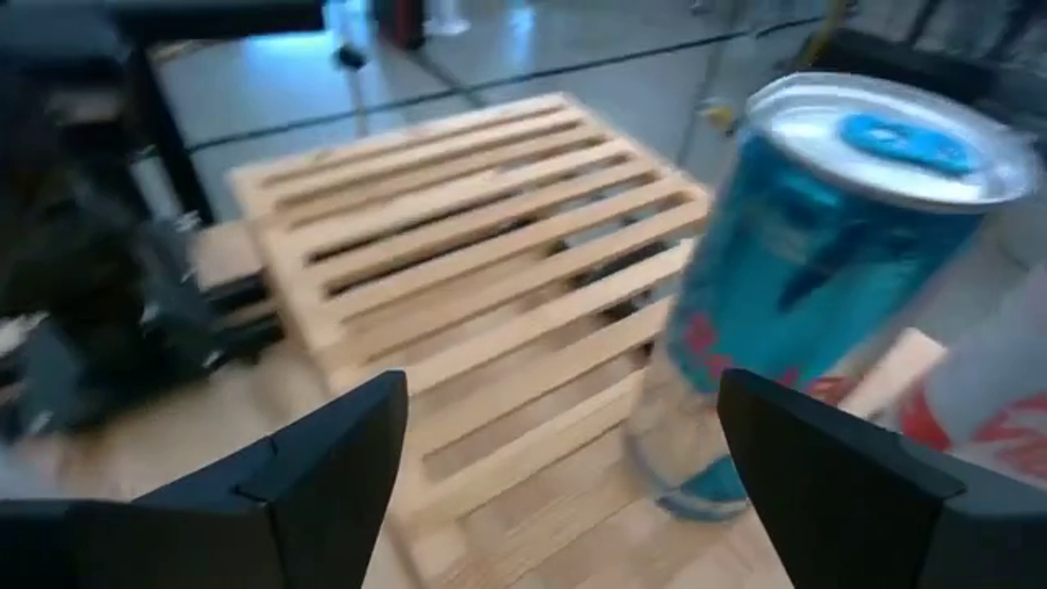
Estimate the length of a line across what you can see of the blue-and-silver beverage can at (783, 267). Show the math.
Real span ≈ 5.0 cm
Edge pixels: (716, 206), (877, 354)
Span in the image = √((877 - 716)² + (354 - 206)²) = 219 px
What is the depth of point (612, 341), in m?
0.239
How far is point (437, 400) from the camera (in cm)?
21.6
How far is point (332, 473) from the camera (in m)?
0.073
